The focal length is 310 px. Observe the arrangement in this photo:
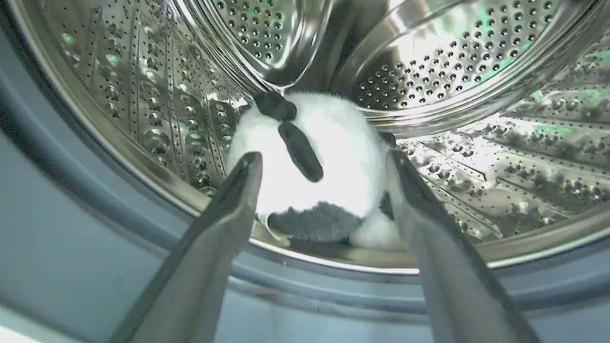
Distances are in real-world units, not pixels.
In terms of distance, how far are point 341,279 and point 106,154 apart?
16.7 cm

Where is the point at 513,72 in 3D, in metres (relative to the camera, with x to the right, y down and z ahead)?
(0.285, -0.136, 0.389)

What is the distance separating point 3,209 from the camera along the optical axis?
0.14m

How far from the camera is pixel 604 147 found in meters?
0.26

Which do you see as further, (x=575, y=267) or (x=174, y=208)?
(x=174, y=208)

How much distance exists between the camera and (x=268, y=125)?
0.795 ft

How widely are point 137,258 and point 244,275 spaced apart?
6.3 centimetres

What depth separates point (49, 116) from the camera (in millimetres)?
160

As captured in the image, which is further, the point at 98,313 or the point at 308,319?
the point at 308,319

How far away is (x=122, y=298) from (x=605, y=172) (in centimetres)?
37.4

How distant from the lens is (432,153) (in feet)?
1.41

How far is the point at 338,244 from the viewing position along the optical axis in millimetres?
246

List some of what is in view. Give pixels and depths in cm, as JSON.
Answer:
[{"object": "plush panda", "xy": [340, 139], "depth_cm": 24.8}]

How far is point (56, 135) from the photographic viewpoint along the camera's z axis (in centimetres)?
16.3

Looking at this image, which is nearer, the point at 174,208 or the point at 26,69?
the point at 26,69

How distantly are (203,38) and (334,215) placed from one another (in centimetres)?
31.1

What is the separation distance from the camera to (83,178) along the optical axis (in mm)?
174

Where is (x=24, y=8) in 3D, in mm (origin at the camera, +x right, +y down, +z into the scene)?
(-128, -74, 137)
